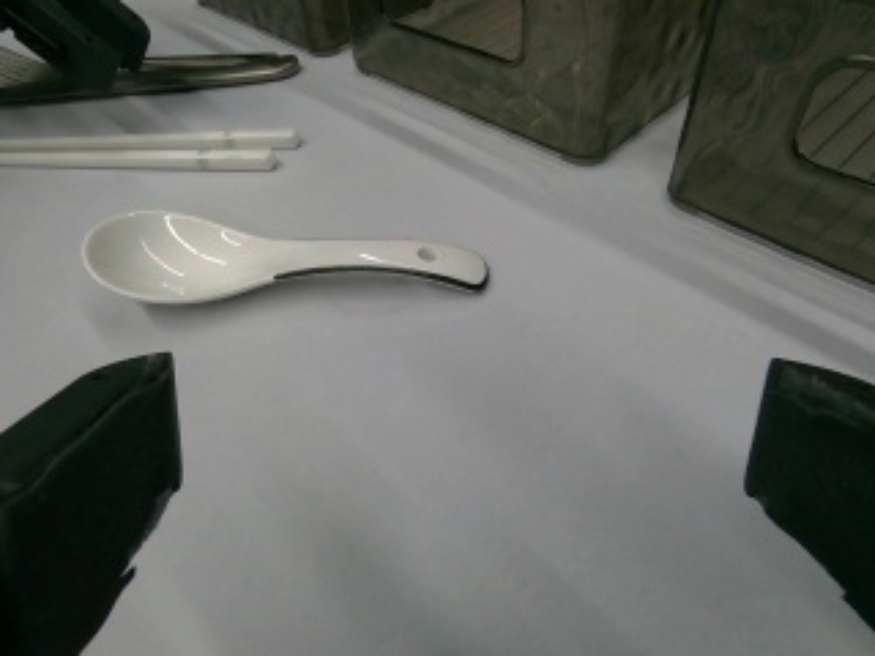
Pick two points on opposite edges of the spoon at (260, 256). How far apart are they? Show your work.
Actual span: about 13.1 cm
Edges: (83, 256), (479, 256)
Apparent span = 479 - 83 = 396 px
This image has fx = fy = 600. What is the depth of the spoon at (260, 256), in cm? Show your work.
Depth = focal length * actual span / apparent span = 600 * 13.1 / 396 = 19.8 cm
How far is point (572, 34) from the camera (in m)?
0.20
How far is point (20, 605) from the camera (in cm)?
5.3
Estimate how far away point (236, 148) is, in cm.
27.5
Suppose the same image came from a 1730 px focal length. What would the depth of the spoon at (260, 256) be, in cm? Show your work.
Depth = focal length * actual span / apparent span = 1730 * 13.1 / 396 = 57.2 cm
